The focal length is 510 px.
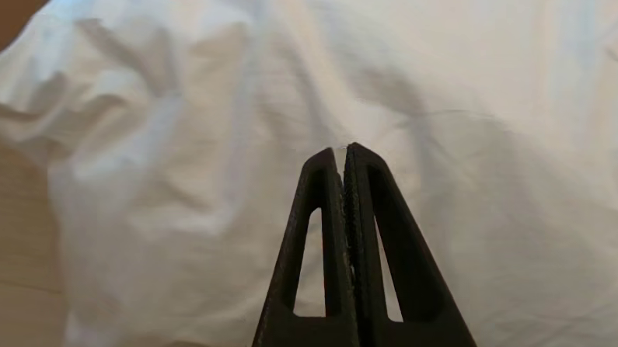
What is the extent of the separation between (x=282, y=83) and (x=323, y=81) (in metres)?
0.031

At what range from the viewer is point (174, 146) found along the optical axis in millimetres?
400

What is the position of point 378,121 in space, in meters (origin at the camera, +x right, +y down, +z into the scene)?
(0.053, -0.040, 0.389)

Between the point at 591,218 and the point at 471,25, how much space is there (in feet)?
0.568

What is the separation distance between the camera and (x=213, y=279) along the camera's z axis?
1.409 ft

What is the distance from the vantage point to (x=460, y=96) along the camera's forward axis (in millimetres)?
375

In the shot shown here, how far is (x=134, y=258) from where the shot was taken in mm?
431

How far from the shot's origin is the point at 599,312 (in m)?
0.388

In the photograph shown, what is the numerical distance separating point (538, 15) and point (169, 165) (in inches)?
12.80

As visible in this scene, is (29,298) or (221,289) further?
(29,298)

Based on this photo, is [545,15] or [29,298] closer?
[545,15]

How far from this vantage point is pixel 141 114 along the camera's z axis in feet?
1.361

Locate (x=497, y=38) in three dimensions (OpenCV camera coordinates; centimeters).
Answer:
(14.8, -10.6, 40.4)

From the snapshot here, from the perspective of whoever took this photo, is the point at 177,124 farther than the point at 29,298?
No

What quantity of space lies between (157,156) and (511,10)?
31.2cm

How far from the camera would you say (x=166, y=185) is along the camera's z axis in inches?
16.06

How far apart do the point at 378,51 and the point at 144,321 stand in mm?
311

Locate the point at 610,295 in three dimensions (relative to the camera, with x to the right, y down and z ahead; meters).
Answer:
(0.228, 0.092, 0.384)

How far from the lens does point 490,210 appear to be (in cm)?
38.4

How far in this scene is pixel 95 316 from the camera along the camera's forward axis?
500 mm

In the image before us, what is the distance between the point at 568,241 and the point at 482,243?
61 mm
